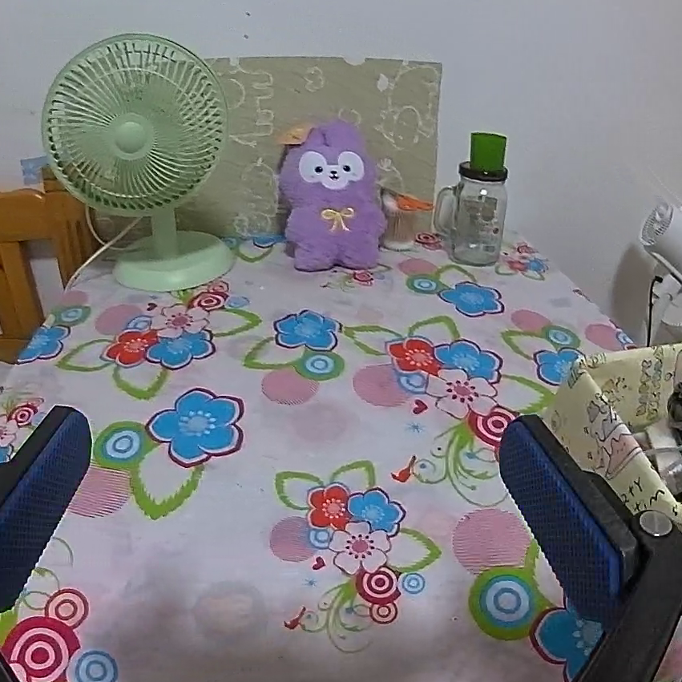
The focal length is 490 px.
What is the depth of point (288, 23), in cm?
66.9
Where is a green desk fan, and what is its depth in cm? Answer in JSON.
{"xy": [133, 113], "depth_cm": 49.1}
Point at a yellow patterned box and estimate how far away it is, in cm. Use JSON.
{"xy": [596, 402], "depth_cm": 27.0}
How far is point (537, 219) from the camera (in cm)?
81.9
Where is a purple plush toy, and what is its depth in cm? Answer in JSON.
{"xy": [328, 175], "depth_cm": 67.1}
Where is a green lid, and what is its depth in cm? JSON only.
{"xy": [485, 145], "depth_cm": 62.5}
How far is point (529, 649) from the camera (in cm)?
20.2
